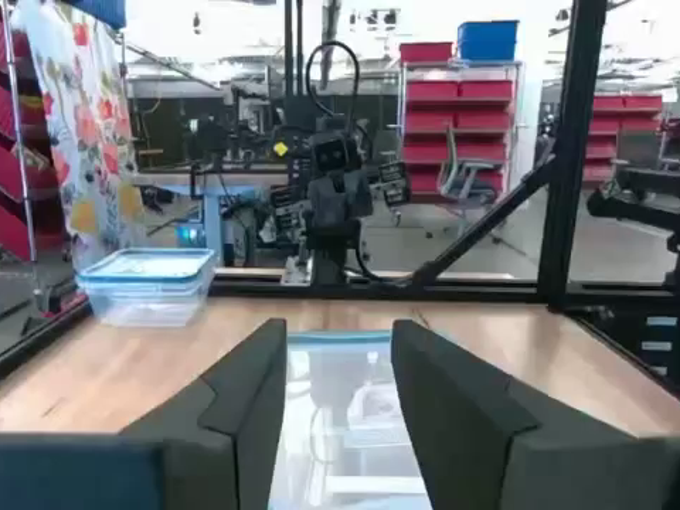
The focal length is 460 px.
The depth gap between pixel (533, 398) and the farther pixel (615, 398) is 16 inches.
